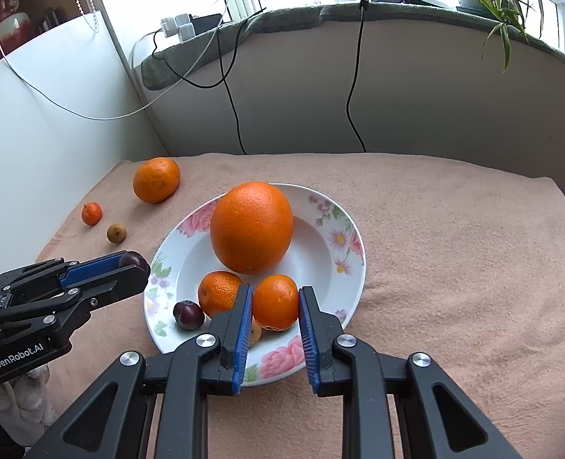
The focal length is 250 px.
the spot at <235, 375> observed depth (inches) = 2.6
distance camera to the spot at <184, 322> (inches) = 6.3
depth of the spot at <101, 228> (inches) = 12.7
measured depth of the spot at <187, 366> (inches) = 2.5
closer to viewer the spot at <436, 297> vs the spot at <191, 345> = spot at <191, 345>
depth at the spot at <199, 34> (inches) = 13.7
